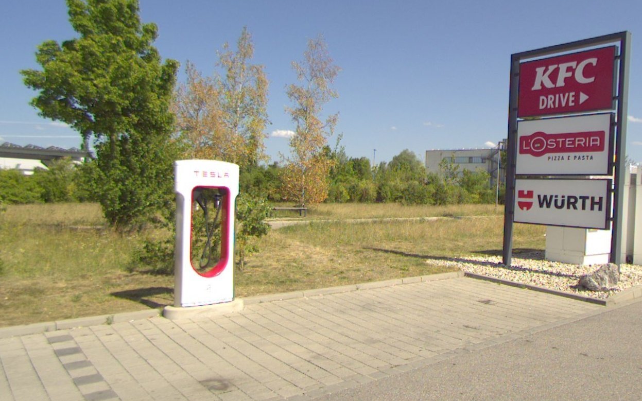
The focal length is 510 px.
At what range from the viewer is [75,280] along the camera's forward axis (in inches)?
321

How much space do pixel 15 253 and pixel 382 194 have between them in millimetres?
33603

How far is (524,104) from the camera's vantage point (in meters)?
9.89

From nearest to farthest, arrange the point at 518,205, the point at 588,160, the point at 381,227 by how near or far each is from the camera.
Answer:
the point at 588,160 → the point at 518,205 → the point at 381,227

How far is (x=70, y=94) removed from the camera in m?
11.2

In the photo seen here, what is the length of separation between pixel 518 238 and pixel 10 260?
13589 millimetres

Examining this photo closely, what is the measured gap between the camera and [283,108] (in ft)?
89.3

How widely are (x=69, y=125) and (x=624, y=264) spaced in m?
12.3

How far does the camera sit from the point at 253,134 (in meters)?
27.6

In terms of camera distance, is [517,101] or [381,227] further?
[381,227]

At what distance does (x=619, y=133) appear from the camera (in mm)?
8396

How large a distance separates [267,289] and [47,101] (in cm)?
655

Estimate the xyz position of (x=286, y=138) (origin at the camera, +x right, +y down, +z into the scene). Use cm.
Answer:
(-171, -315, 2717)

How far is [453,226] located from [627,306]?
12652 mm

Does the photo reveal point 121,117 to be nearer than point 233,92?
Yes

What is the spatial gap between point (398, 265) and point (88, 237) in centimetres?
639

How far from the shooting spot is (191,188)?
6302mm

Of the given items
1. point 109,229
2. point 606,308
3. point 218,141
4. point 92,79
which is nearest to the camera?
point 606,308

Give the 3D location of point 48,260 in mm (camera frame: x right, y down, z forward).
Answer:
(-4484, 967, 9162)

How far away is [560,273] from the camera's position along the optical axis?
357 inches

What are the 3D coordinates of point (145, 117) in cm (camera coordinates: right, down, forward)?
(-374, -172, 1163)

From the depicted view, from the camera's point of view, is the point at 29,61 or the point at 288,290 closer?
the point at 288,290

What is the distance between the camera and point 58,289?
7654 mm
